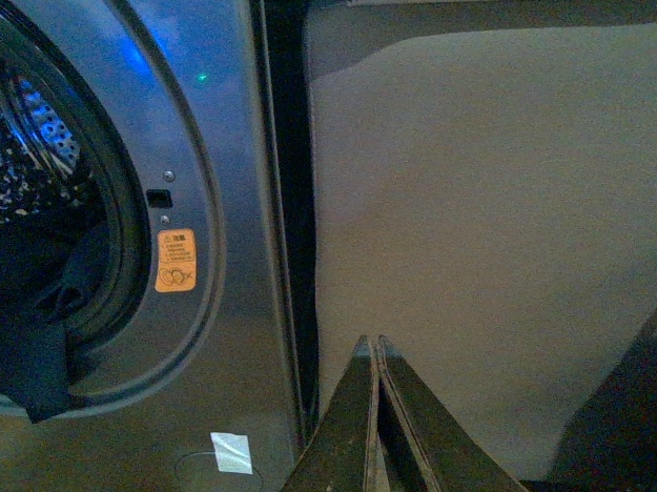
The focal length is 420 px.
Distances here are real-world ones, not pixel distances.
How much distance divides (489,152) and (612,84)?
0.270ft

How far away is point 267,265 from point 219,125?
115 mm

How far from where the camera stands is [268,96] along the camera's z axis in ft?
0.933

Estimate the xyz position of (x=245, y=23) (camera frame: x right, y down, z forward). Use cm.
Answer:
(-5.0, -13.3, 25.1)

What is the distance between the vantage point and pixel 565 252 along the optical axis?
0.332 m

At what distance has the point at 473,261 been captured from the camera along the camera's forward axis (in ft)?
1.120

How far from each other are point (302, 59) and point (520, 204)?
19.0cm

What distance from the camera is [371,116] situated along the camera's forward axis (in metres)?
0.288

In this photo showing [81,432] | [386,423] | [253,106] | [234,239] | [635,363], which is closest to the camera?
[386,423]

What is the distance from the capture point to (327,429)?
2.69 inches

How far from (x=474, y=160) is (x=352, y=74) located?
10.4cm

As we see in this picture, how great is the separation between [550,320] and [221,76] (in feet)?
1.093

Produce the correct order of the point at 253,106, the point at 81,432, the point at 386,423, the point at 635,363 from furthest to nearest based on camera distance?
the point at 81,432 → the point at 635,363 → the point at 253,106 → the point at 386,423

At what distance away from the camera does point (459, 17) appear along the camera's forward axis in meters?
0.252

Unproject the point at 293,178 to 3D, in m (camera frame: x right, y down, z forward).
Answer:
(-0.027, -0.054, 0.333)

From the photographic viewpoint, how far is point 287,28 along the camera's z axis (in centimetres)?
27.7

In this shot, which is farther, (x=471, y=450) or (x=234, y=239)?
(x=234, y=239)

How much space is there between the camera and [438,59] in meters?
0.264

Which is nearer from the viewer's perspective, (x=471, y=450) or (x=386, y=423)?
(x=471, y=450)

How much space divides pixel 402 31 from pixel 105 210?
0.252 meters

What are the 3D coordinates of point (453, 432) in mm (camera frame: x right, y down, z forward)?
(20, 31, 68)

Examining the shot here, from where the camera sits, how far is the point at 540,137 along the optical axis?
0.934 ft

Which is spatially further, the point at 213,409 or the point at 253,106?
the point at 213,409
